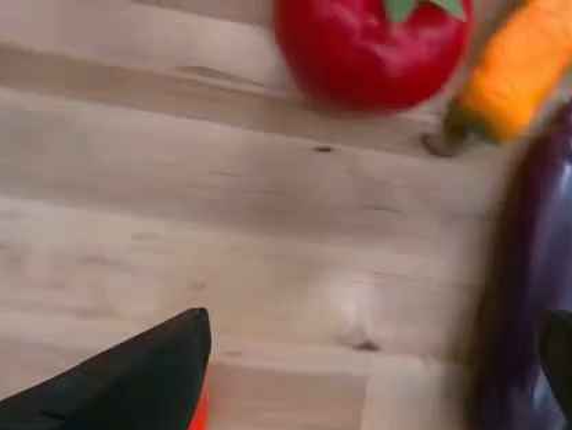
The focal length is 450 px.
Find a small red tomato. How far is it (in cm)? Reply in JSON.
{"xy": [372, 61], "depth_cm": 14.7}
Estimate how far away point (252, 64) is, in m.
0.19
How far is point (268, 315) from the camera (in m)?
0.20
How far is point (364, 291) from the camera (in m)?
0.20
